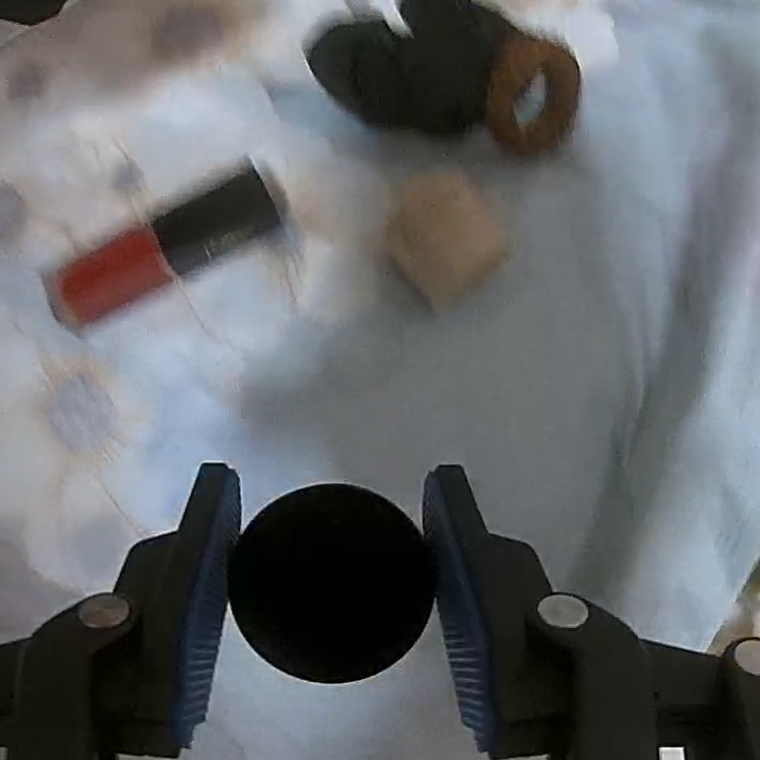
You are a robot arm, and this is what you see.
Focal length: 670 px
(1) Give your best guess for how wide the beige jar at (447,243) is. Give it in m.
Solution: 0.041 m
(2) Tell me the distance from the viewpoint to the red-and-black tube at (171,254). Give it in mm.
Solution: 219 mm
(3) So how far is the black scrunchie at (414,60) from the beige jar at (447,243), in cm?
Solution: 6.6 cm
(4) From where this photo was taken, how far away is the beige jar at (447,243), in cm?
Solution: 21.2 cm
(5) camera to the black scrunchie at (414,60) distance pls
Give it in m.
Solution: 0.220 m
